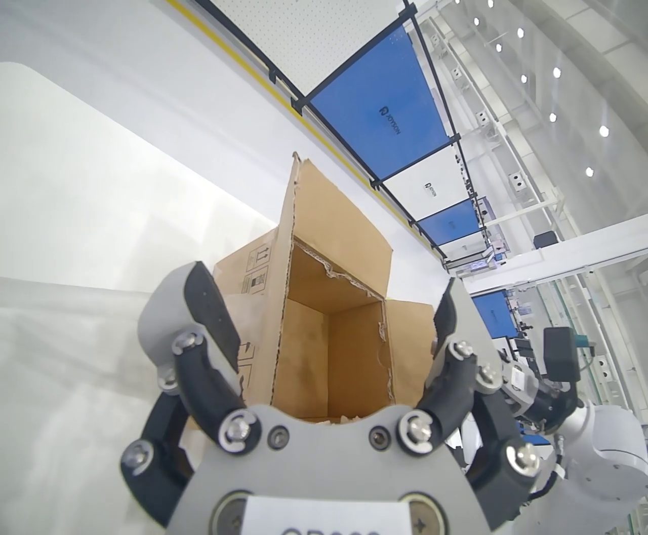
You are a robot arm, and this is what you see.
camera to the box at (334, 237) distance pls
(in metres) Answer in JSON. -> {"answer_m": 0.41}
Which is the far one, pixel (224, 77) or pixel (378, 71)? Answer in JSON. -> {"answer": "pixel (378, 71)"}
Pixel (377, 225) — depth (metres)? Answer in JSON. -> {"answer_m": 2.87}
